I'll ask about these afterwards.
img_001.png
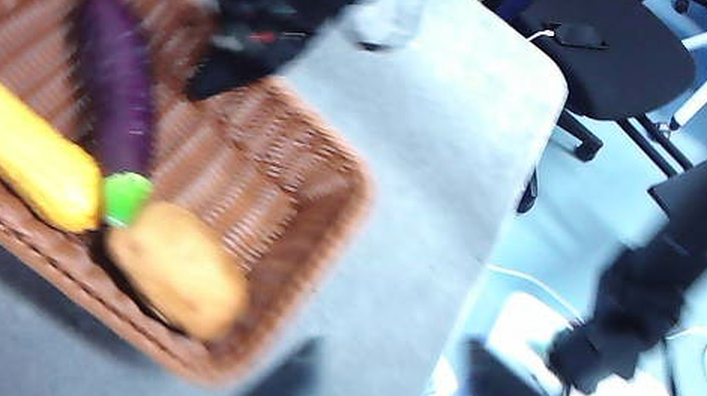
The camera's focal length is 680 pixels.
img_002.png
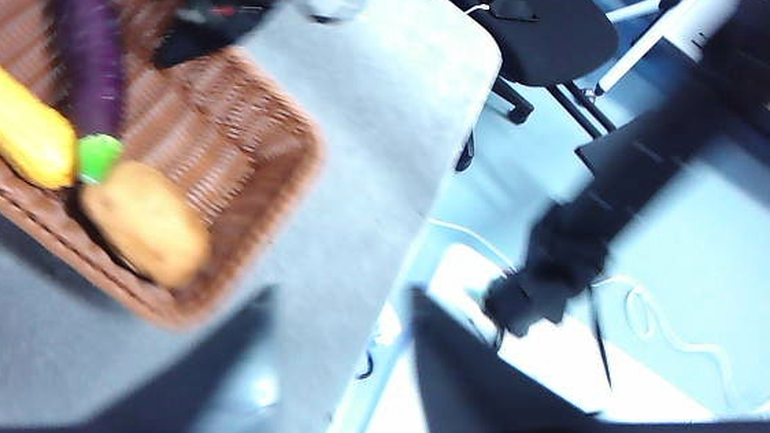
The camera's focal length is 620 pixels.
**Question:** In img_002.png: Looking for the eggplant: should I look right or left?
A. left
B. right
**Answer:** A. left

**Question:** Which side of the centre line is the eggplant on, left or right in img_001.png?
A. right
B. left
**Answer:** B. left

